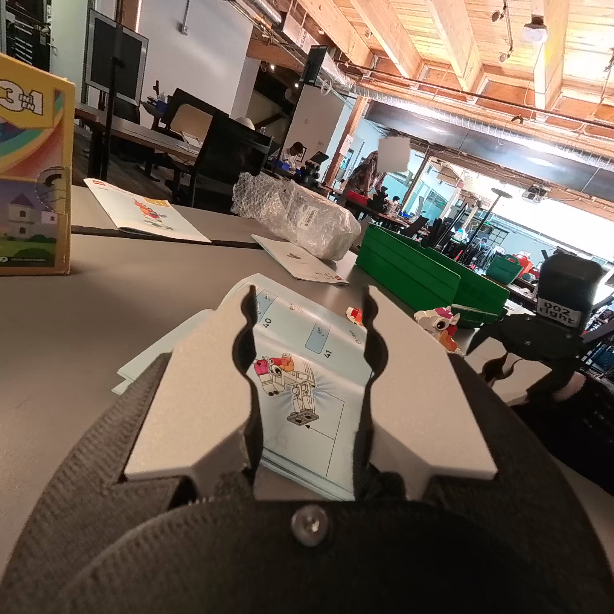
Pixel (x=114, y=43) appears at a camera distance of 155.8 cm.
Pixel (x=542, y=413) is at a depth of 33.9 cm.
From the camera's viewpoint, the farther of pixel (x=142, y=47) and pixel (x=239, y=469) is pixel (x=142, y=47).
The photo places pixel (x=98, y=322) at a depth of 23.0 cm.
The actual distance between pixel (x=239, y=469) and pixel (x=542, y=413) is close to 40.3 cm.
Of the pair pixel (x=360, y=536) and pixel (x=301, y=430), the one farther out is pixel (x=301, y=430).
